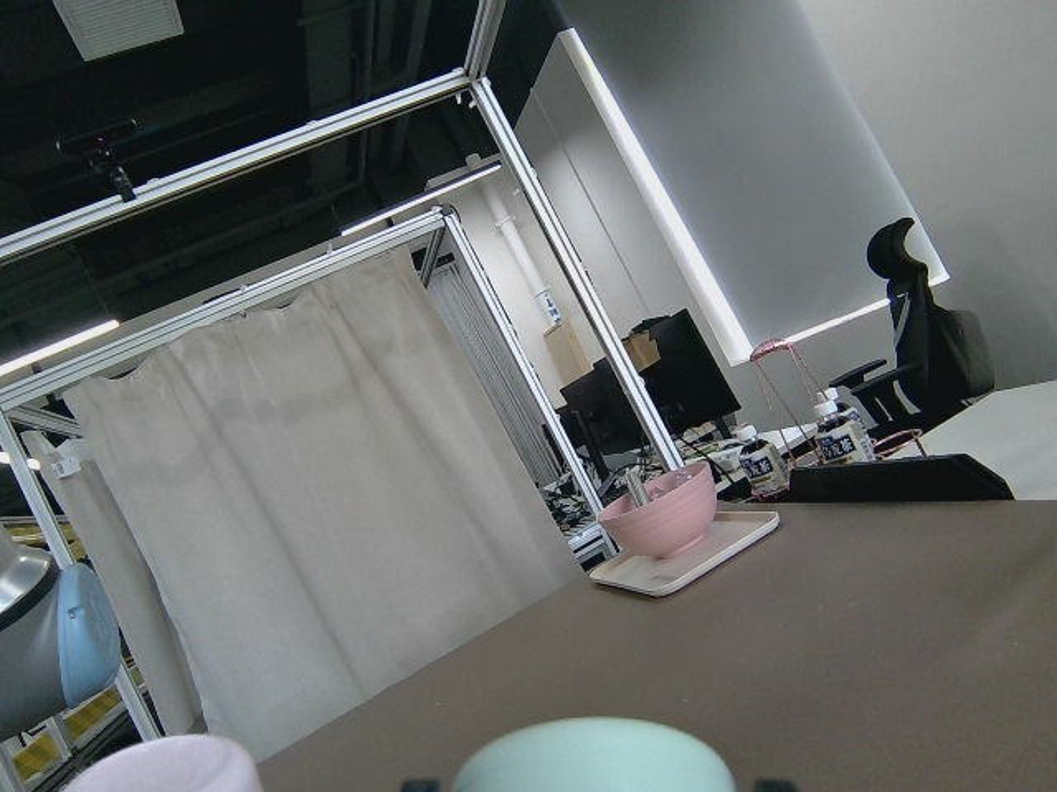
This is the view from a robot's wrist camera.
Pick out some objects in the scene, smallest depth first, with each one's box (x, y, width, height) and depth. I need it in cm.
clear plastic bottle: [814, 389, 61, 75], 105.7 cm
beige tray: [590, 512, 190, 85], 109.1 cm
pink bowl: [598, 462, 119, 96], 109.5 cm
clear plastic bottle: [733, 424, 56, 73], 119.4 cm
black camera: [56, 119, 81, 84], 119.7 cm
white desk: [922, 381, 135, 119], 122.2 cm
beige curtain: [66, 251, 512, 508], 178.2 cm
beige curtain: [21, 432, 180, 302], 181.4 cm

